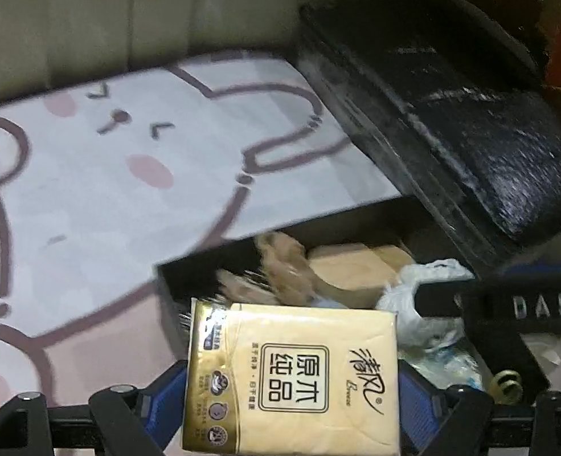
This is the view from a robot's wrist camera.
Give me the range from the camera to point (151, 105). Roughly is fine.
0.40 metres
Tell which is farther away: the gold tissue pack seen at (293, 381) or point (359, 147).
point (359, 147)
